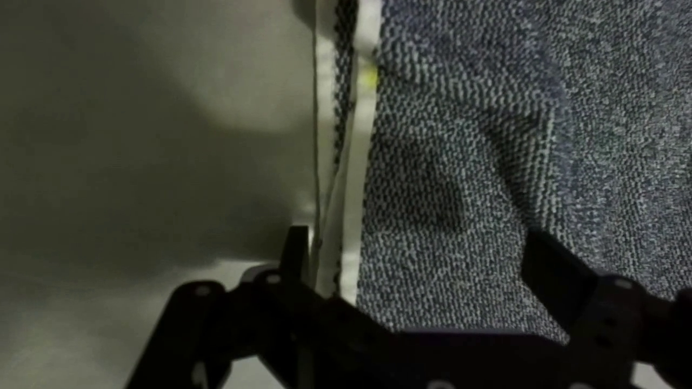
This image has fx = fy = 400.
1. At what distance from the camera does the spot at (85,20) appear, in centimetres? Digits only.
12.3
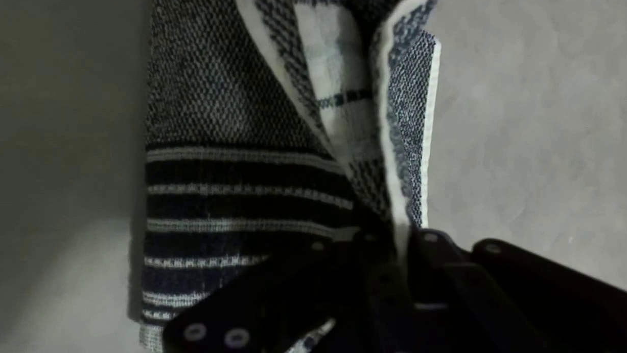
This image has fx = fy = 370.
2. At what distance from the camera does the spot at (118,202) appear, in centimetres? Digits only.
22.5
